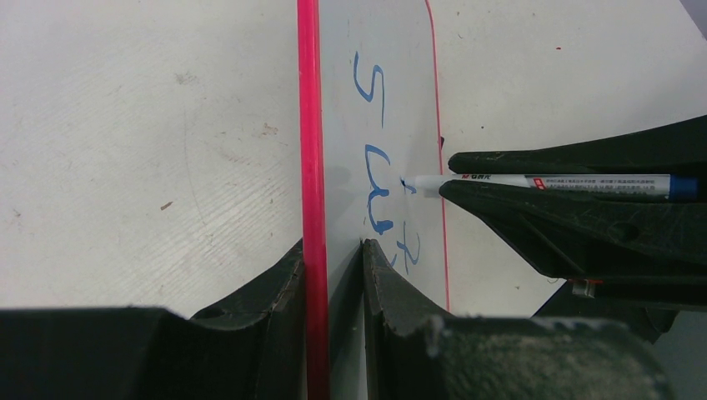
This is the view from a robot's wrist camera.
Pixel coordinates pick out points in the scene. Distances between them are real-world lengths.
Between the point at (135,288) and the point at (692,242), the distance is 391 mm.
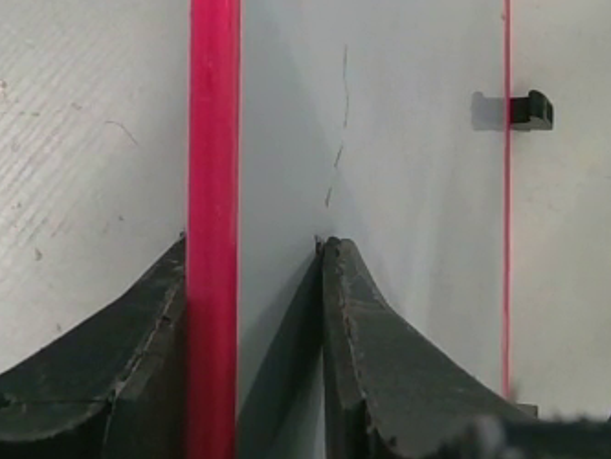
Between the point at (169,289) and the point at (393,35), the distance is 107 mm.
